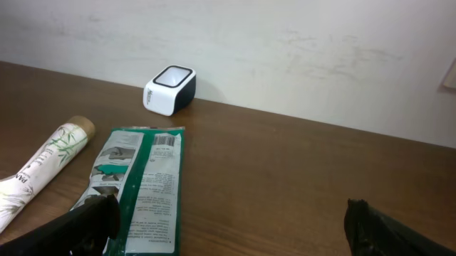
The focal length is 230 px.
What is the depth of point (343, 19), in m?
0.484
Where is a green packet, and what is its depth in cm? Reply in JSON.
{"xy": [137, 169], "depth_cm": 33.8}
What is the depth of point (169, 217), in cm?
27.9
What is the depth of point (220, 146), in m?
0.455
